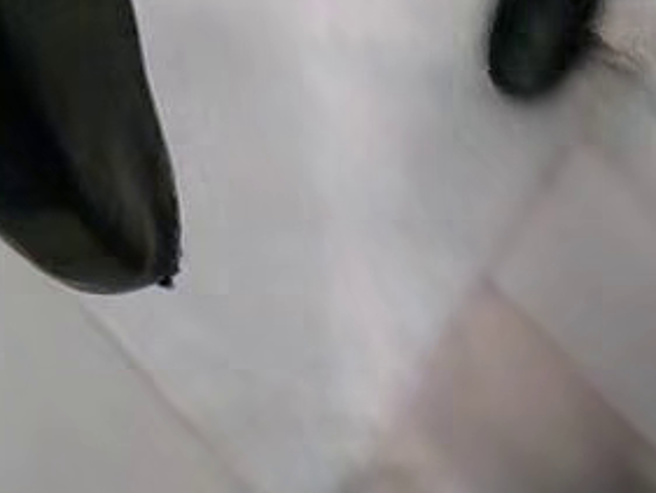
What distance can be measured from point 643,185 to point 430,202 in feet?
0.469

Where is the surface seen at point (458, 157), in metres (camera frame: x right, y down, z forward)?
(0.088, -0.059, 0.628)

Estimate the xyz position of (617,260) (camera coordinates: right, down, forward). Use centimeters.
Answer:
(19.5, 0.9, 61.5)

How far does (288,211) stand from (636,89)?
24.6 centimetres

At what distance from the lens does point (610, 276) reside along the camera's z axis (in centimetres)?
61.6

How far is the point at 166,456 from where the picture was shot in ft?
2.172

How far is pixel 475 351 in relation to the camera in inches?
24.80

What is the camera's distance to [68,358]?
671mm

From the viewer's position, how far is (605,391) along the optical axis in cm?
61.8

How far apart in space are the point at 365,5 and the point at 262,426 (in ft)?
0.955

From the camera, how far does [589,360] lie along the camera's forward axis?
61.9 cm

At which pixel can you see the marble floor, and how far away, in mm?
(386, 379), 639 mm

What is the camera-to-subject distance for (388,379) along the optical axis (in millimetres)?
639

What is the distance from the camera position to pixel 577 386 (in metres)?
0.621

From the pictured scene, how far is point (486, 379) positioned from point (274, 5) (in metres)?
0.285
